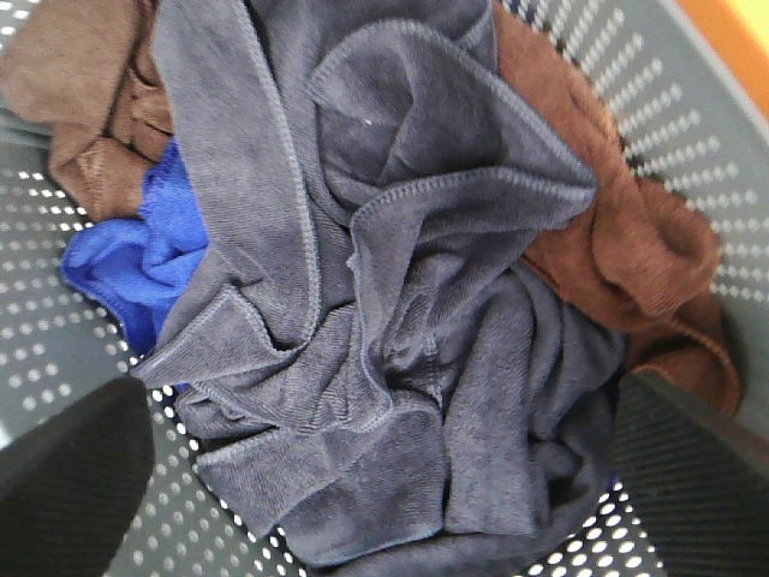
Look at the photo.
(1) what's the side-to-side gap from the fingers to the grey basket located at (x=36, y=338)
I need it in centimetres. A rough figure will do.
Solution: Looks like 14 centimetres to the left.
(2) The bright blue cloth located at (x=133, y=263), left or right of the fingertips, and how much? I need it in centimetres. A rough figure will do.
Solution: It's 12 centimetres to the left.
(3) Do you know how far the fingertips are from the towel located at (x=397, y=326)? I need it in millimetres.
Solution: My estimate: 159 millimetres.
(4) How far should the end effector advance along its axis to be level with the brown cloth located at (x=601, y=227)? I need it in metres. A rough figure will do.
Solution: Approximately 0.13 metres.
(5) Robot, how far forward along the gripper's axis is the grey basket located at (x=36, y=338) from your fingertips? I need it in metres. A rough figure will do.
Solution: 0.13 metres from the fingertips.
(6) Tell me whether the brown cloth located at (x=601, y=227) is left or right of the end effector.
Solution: Right, as far as I can tell.
